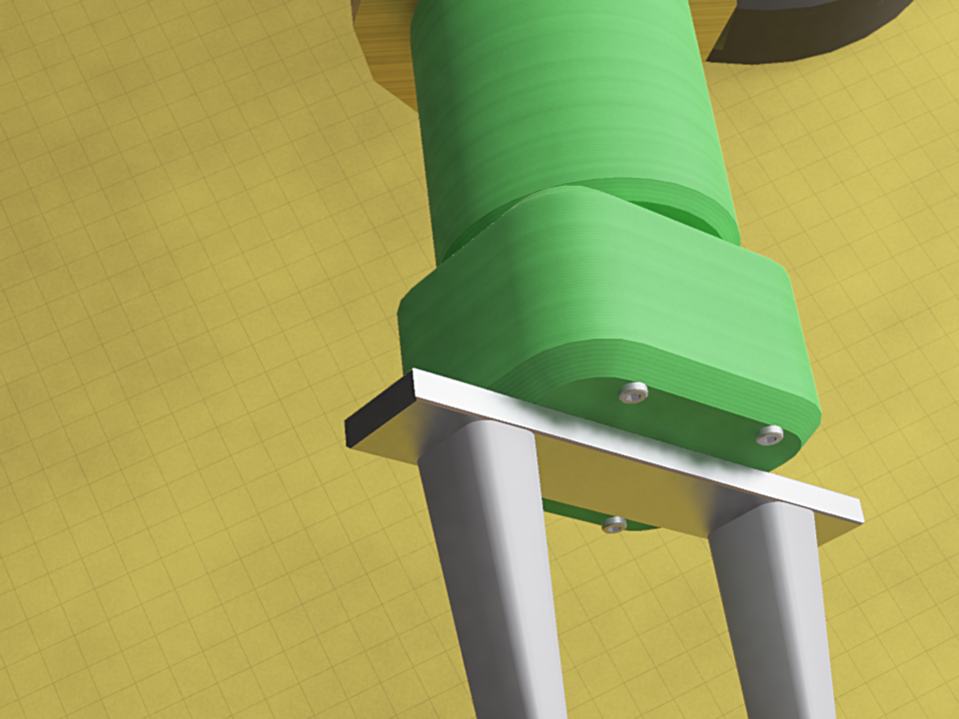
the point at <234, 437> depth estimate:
46.2 cm
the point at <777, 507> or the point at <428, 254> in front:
the point at <777, 507>
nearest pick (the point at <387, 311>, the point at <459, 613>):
the point at <459, 613>
